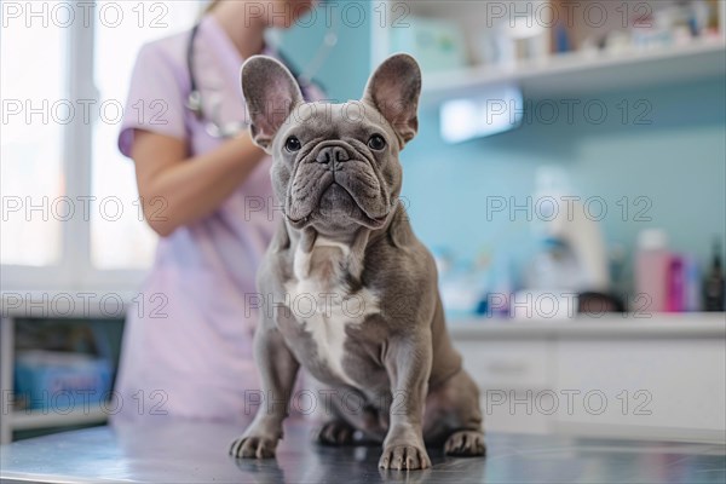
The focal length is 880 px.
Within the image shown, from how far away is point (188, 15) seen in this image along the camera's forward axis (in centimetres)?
286

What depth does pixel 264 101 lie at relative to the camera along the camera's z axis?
932 millimetres

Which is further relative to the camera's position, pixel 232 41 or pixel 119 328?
pixel 119 328

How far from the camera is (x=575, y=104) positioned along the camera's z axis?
2.55 metres

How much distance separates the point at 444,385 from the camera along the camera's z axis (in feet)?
3.34

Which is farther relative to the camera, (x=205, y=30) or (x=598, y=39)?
(x=598, y=39)

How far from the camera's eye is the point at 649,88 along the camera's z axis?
2.44 m

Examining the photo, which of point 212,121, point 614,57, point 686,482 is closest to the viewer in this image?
point 686,482

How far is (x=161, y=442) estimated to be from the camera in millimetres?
1064

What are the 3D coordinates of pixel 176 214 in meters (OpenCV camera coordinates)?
(-0.28, -0.04, 1.32)

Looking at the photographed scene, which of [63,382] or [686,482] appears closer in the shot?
[686,482]

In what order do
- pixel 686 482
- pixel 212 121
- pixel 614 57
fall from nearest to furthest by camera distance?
pixel 686 482
pixel 212 121
pixel 614 57

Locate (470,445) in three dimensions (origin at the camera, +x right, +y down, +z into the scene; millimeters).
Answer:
(116, 221, 958)

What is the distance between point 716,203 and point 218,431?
1632 mm

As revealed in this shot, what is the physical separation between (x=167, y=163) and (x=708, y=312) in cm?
143

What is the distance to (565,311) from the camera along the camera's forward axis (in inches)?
89.0

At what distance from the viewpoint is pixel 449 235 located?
2736 mm

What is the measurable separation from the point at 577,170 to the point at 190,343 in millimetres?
1485

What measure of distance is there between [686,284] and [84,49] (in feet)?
5.86

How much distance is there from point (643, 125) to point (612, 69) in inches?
9.6

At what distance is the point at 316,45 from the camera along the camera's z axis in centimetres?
289

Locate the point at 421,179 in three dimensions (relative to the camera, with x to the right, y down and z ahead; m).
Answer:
(0.19, -0.20, 2.81)

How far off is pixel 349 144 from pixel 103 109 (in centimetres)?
193
